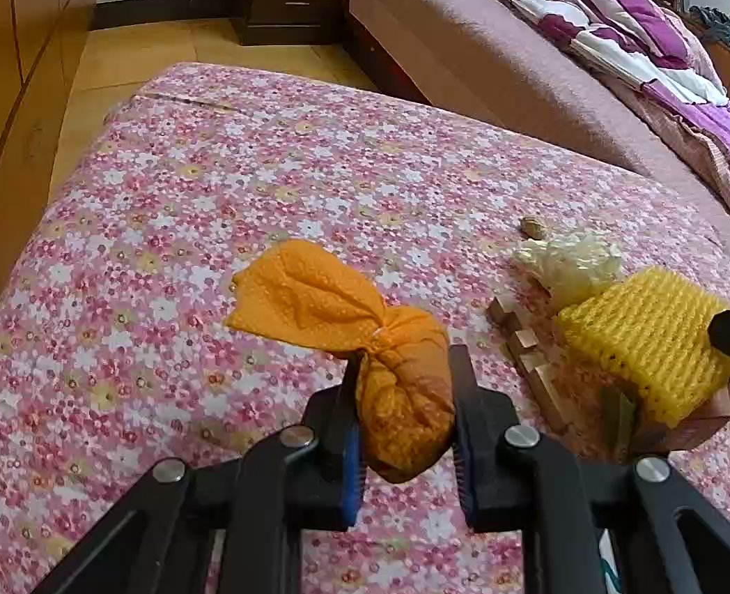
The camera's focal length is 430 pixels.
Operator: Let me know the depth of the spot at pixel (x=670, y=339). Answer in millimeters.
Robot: ~162 millimeters
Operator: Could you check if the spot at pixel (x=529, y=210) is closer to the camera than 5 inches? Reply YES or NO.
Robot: NO
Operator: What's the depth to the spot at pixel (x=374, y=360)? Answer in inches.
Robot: ~3.8 inches
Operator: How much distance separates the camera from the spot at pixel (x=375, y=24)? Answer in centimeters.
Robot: ~129.6 centimeters
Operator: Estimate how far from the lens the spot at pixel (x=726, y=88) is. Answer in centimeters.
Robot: ~186.5 centimeters
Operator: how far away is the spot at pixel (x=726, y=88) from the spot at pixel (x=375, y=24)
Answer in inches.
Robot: ~99.6 inches
